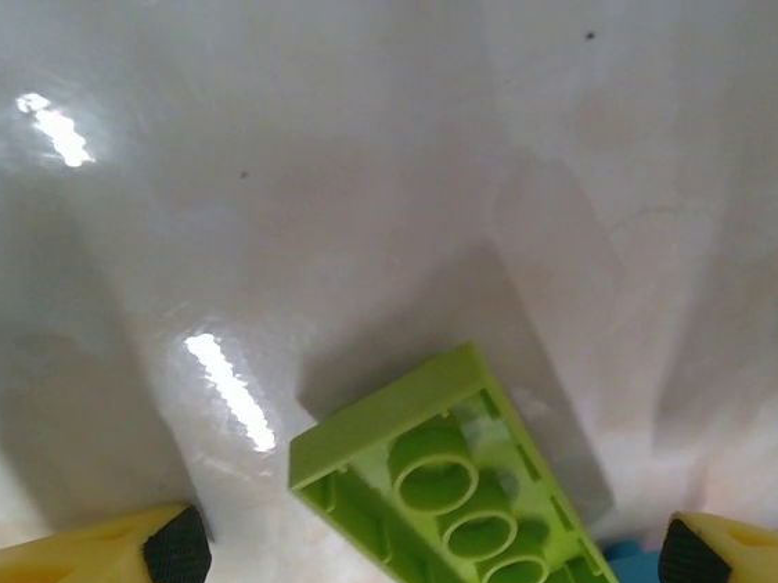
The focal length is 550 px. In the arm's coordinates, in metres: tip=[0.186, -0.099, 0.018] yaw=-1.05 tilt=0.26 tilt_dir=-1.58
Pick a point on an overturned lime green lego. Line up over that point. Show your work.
Overturned lime green lego: at (450, 515)
Going straight down, the gripper lands at: (431, 535)
Error right in the picture ≈ 0.003 m
Error up in the picture ≈ 0.007 m
Picture right, in the arm's axes = (cos(yaw), sin(yaw)) = (cos(-1.05), sin(-1.05)) = (0.498, -0.867)
Picture up, in the arm's axes = (-sin(yaw), cos(yaw)) = (0.867, 0.498)
Move = error right * picture right + error up * picture up = 0.003 * (0.498, -0.867) + 0.007 * (0.867, 0.498) = (0.008, 0.001) m
Target = tip + move = (0.186, -0.099) + (0.008, 0.001) = (0.194, -0.098) m
Distance to move = sqrt(0.008^2 + 0.001^2) = 0.008 m
Already lined up (within 0.02 m)? 0.008 < 0.02, so yes
